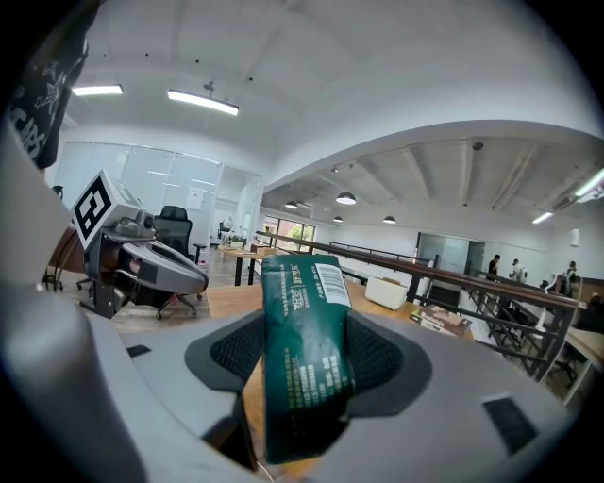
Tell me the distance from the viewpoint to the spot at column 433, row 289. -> 3.93 meters
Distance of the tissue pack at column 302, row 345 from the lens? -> 0.08 meters
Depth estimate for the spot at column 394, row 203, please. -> 5.43 meters
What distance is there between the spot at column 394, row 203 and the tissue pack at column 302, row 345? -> 6.85 meters
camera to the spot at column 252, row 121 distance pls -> 2.73 meters
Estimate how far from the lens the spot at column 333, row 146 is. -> 1.67 meters
